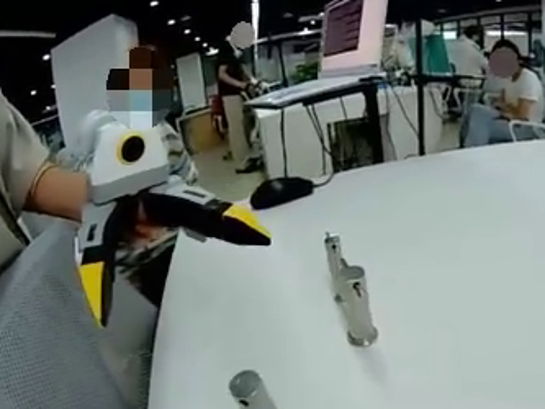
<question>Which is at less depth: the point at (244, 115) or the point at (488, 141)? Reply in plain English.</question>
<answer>Should be the point at (488, 141).</answer>
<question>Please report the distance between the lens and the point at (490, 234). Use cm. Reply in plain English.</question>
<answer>About 34.5 cm from the camera.</answer>
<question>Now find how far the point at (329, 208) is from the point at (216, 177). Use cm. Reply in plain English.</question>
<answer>363.7 cm or so.</answer>
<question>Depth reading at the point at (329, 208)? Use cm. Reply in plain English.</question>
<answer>That's 51.9 cm.</answer>
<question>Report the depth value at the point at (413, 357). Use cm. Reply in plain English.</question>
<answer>The point at (413, 357) sits about 22.1 cm away.</answer>
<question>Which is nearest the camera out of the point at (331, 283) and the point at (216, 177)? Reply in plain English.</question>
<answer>The point at (331, 283) sits closer.</answer>
